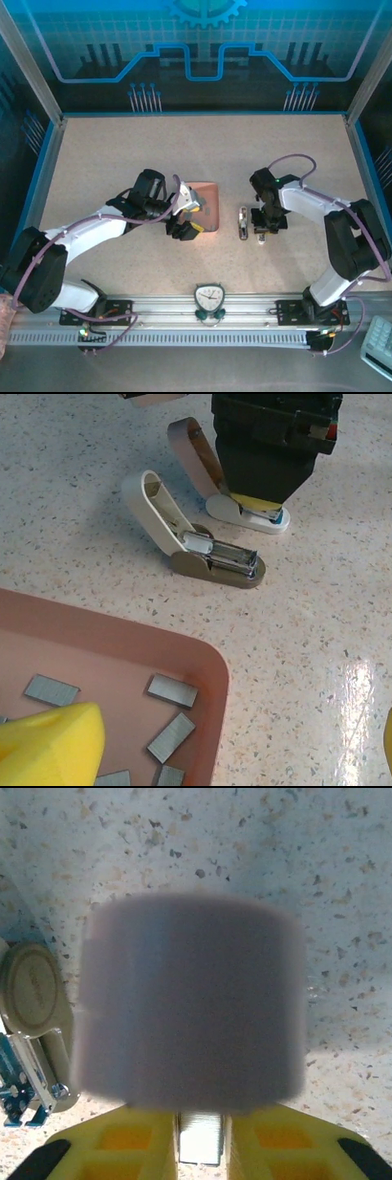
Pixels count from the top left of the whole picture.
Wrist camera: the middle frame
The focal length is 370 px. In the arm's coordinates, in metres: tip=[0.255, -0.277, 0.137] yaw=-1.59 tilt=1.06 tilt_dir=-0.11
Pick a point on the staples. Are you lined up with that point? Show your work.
Staples: at (172, 691)
Spot straight below the gripper: (213, 770)
Gap right in the picture ≈ -0.022 m
Gap up in the picture ≈ 0.046 m
Picture right, in the arm's axes = (cos(yaw), sin(yaw)) = (cos(-1.59), sin(-1.59)) = (-0.019, -1.000)
Picture up, in the arm's axes = (-sin(yaw), cos(yaw)) = (1.000, -0.019)
Move = gap right × picture right + gap up × picture up = -0.022 × (-0.019, -1.000) + 0.046 × (1.000, -0.019) = (0.046, 0.021) m
Target = tip + move = (0.255, -0.277) + (0.046, 0.021) = (0.301, -0.256) m
Distance to move = √(0.046² + 0.021²) = 0.051 m
Lined up (within 0.02 m)? 0.051 ≥ 0.02, so no
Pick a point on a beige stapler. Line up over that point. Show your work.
Beige stapler: at (209, 557)
Spot straight below the gripper: (213, 770)
Gap right in the picture ≈ -0.007 m
Gap up in the picture ≈ 0.133 m
Picture right, in the arm's axes = (cos(yaw), sin(yaw)) = (cos(-1.59), sin(-1.59)) = (-0.019, -1.000)
Picture up, in the arm's axes = (-sin(yaw), cos(yaw)) = (1.000, -0.019)
Move = gap right × picture right + gap up × picture up = -0.007 × (-0.019, -1.000) + 0.133 × (1.000, -0.019) = (0.133, 0.004) m
Target = tip + move = (0.255, -0.277) + (0.133, 0.004) = (0.388, -0.273) m
Distance to move = √(0.133² + 0.004²) = 0.133 m
Lined up before moving (within 0.02 m)? 0.133 ≥ 0.02, so no
